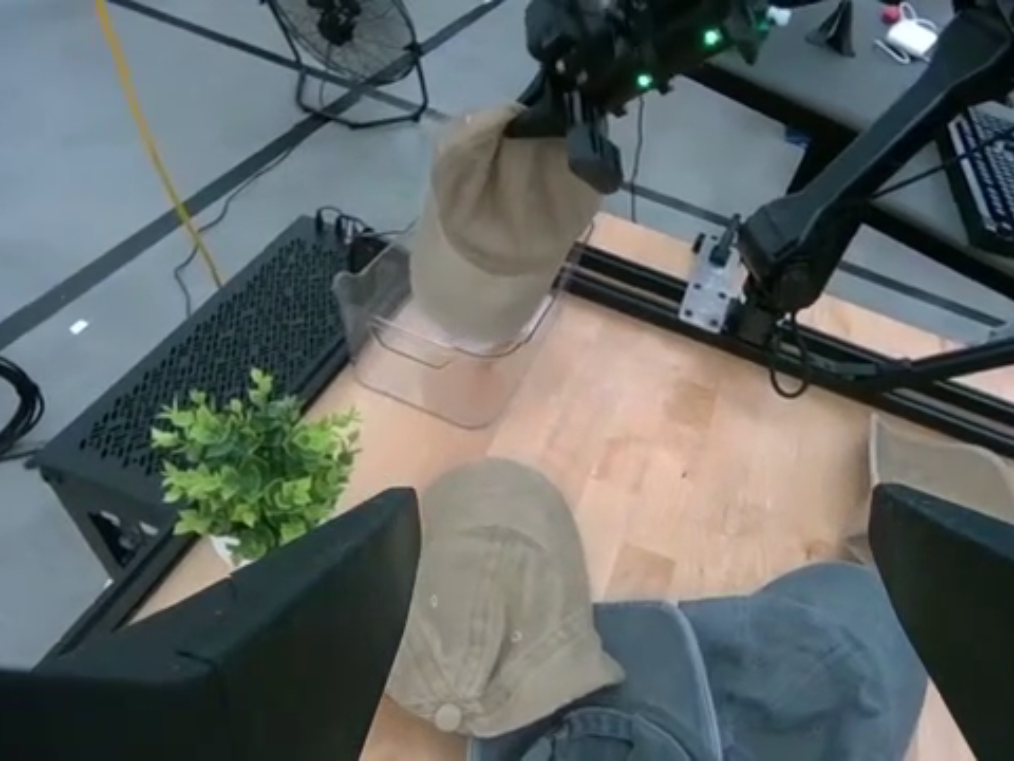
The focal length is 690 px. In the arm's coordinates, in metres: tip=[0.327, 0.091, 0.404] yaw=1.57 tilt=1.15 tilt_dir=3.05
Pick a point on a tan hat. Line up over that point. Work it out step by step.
Tan hat: pixel (499, 658)
Where the gripper would land: below the picture
Gap right in the picture ~ 0.014 m
Gap up in the picture ~ 0.129 m
Picture right, in the arm's axes = (cos(yaw), sin(yaw)) = (cos(1.57), sin(1.57)) = (0.001, 1.000)
Picture up, in the arm's axes = (-sin(yaw), cos(yaw)) = (-1.000, 0.001)
Move = gap right * picture right + gap up * picture up = 0.014 * (0.001, 1.000) + 0.129 * (-1.000, 0.001) = (-0.129, 0.014) m
New position = tip + move = (0.327, 0.091) + (-0.129, 0.014) = (0.198, 0.105) m
Length of the move = sqrt((-0.129)**2 + 0.014**2) = 0.130 m
Lined up already (within 0.02 m)? 0.130 >= 0.02, so no
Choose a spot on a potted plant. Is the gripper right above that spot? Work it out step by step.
Potted plant: pixel (256, 461)
Where the gripper would land: below the picture
Gap right in the picture ~ -0.149 m
Gap up in the picture ~ 0.194 m
Picture right, in the arm's axes = (cos(yaw), sin(yaw)) = (cos(1.57), sin(1.57)) = (0.001, 1.000)
Picture up, in the arm's axes = (-sin(yaw), cos(yaw)) = (-1.000, 0.001)
Move = gap right * picture right + gap up * picture up = -0.149 * (0.001, 1.000) + 0.194 * (-1.000, 0.001) = (-0.194, -0.149) m
New position = tip + move = (0.327, 0.091) + (-0.194, -0.149) = (0.133, -0.058) m
Length of the move = sqrt((-0.194)**2 + (-0.149)**2) = 0.245 m
Lined up (within 0.02 m)? 0.245 >= 0.02, so no
